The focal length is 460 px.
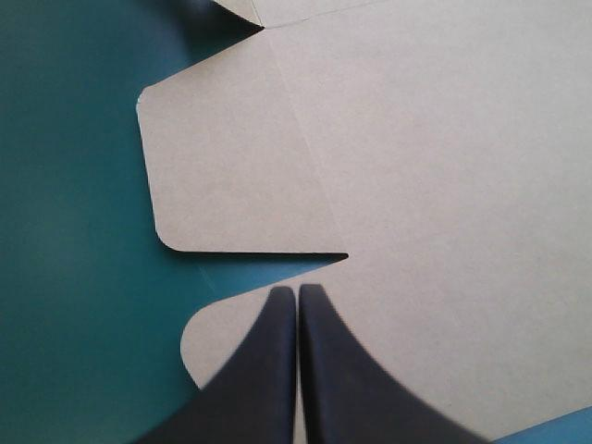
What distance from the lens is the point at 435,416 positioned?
6.4cm

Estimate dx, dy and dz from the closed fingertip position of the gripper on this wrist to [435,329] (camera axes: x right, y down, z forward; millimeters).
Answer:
(69, 33, 109)

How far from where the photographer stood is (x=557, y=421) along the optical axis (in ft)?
0.68

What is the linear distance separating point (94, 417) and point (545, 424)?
20.9 centimetres

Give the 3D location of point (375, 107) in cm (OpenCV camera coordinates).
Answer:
(5.2, -5.8, 28.9)

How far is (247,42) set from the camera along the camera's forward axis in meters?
0.32

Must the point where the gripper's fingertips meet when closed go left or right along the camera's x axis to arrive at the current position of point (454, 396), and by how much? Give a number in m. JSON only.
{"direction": "right", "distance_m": 0.074}

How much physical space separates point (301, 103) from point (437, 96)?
86mm

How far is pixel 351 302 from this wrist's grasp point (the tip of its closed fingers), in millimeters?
122

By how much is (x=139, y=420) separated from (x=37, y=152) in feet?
0.57

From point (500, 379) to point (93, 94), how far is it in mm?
291

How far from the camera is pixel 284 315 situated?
0.322 feet

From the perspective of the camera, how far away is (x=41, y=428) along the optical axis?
0.726 ft

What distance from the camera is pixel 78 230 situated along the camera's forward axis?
0.27 meters

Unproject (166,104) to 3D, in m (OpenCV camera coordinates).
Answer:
(-0.083, -0.063, 0.301)

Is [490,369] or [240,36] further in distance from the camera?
[240,36]

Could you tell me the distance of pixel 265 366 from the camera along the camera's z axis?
7.9cm

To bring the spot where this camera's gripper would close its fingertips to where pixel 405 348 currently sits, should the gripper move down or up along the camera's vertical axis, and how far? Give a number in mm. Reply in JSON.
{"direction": "down", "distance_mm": 42}

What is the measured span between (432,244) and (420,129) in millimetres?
75

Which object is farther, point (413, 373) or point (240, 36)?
point (240, 36)

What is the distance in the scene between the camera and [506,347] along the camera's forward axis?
22.3 cm

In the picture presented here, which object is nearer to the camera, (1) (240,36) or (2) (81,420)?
(2) (81,420)

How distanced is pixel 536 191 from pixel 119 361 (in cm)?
24.0

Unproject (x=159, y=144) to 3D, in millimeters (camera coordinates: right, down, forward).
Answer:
(-83, -34, 287)

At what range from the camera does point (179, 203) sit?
26.9 centimetres
